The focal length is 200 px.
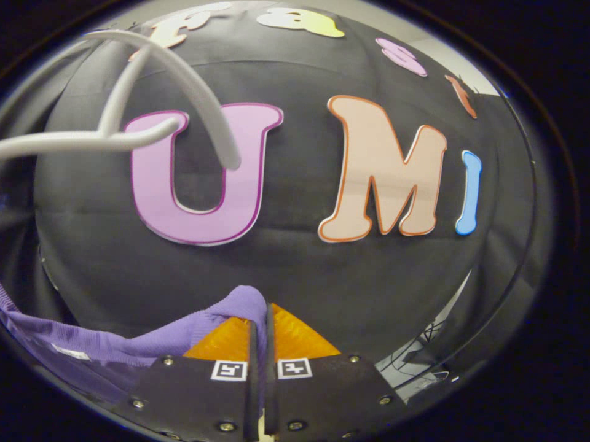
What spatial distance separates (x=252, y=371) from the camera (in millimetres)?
60

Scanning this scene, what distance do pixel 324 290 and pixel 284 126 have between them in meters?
0.37

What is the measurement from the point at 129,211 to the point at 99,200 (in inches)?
3.64

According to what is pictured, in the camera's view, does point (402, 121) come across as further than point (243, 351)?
Yes

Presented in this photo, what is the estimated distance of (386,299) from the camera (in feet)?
1.44

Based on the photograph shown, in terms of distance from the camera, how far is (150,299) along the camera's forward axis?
30.9 cm

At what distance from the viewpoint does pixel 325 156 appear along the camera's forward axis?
1.047 feet

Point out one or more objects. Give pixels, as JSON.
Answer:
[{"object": "purple garment", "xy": [110, 344]}, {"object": "bare white hanger", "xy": [115, 115]}]

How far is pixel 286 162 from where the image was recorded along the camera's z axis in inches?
12.42

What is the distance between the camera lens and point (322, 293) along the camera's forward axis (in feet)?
1.29

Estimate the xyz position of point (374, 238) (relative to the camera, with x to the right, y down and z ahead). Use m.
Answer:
(0.168, 0.040, 0.386)

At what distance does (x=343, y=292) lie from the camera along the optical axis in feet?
1.32

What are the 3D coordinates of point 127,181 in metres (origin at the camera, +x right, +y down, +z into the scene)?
(-0.309, -0.090, 0.263)

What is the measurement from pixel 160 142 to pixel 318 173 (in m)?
0.29

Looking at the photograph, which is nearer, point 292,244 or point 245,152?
point 245,152

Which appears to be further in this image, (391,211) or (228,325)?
(391,211)

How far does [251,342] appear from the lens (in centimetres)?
8.4

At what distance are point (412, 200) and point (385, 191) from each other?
8.7 centimetres
